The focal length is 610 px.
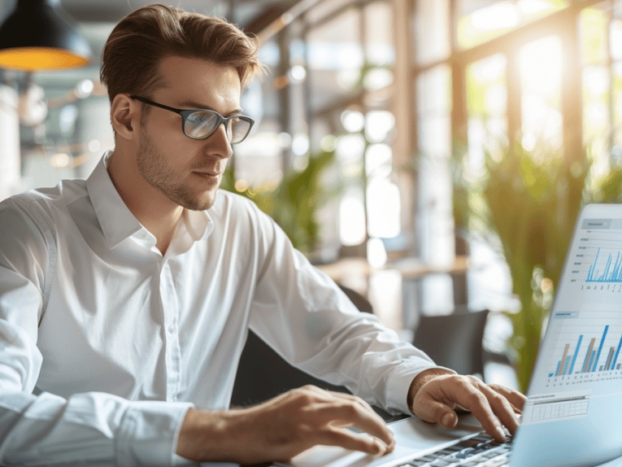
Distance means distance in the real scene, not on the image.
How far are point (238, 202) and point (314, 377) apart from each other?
1.71 feet

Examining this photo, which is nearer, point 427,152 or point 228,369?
point 228,369

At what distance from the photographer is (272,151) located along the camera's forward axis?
7666 mm

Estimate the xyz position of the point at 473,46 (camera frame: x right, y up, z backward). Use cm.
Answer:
(145, 166, -546)

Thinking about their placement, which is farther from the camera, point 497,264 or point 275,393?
point 497,264

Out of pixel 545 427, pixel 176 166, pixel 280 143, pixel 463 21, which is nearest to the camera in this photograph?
pixel 545 427

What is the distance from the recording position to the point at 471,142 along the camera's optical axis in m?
5.37

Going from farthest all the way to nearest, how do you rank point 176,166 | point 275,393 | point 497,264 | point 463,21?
point 463,21 > point 497,264 > point 275,393 > point 176,166

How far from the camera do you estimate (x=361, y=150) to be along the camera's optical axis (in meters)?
6.19

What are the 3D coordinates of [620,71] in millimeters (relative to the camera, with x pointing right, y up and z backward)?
(1942, 1017, -3850)

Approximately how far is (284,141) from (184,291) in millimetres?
5966

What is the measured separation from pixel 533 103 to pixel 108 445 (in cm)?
460

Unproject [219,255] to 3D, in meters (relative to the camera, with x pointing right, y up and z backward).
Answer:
(-0.23, -0.05, -1.55)

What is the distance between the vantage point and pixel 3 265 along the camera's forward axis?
1.10m

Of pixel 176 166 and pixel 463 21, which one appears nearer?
pixel 176 166

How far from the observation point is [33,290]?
1.11 meters

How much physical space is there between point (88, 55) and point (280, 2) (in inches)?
127

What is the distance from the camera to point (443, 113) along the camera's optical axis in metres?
6.29

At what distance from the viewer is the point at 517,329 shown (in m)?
3.44

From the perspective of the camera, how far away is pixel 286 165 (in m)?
7.25

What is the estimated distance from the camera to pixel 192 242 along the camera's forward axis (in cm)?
146

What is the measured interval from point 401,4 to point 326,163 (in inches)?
127

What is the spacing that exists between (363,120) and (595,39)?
293 centimetres
